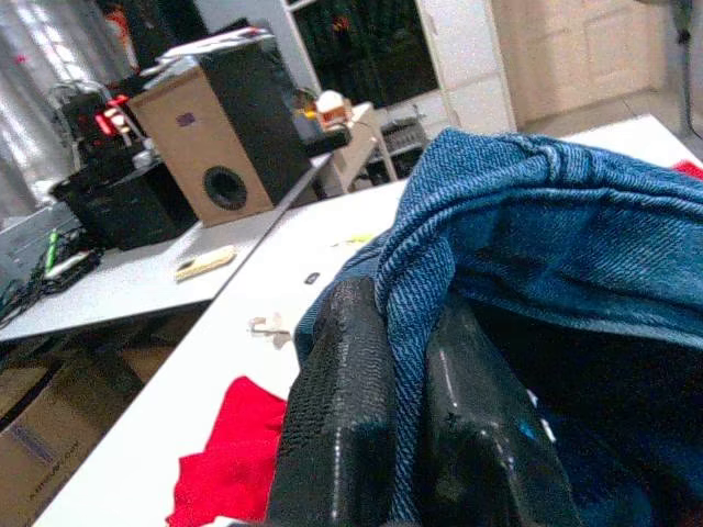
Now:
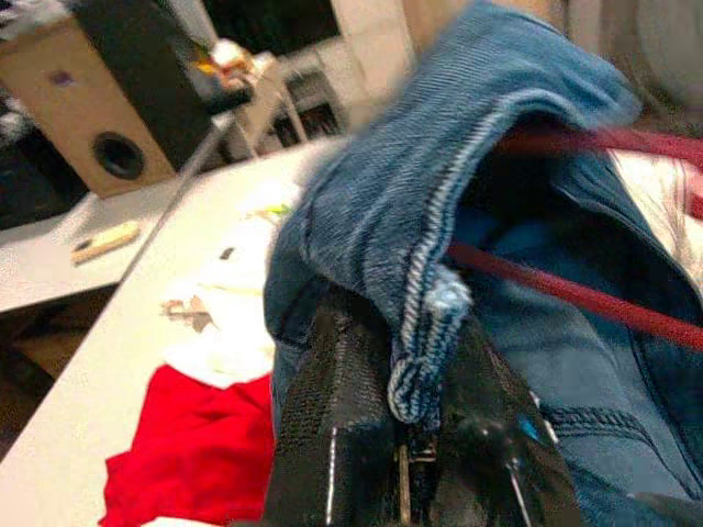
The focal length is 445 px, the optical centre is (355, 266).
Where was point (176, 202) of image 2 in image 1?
[271, 231]
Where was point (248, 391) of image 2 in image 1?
hidden
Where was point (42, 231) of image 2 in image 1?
[154, 252]
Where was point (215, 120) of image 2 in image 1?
[313, 160]
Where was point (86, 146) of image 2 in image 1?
[199, 179]
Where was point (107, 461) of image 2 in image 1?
[180, 460]
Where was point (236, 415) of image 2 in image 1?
hidden
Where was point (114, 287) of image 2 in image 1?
[207, 303]
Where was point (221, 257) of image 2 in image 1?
[306, 281]
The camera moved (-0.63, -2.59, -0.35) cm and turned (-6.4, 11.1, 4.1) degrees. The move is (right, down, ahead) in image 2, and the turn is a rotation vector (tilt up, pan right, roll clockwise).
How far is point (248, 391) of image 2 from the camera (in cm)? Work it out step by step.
Match in image 1: hidden, so can't triangulate
Depth ≈ 39.1 cm
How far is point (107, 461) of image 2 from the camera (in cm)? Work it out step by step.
Match in image 1: (180, 460)
Lens distortion: small
Corrected for the turn = (180, 460) rotated by (6.4, -11.1, -4.1) degrees = (96, 434)
Parallax in y = 434 − 461 = -27 px
Pixels from centre = 434 − 266 = 168 px
Depth = (focal length × move down − pixels from centre × move ahead) ÷ parallax = (445 × (-2.59) − 168 × (-0.35)) ÷ (-27) = (-1152.55 − (-58.8)) ÷ (-27) = -1093.75 ÷ (-27) = 40.5 cm
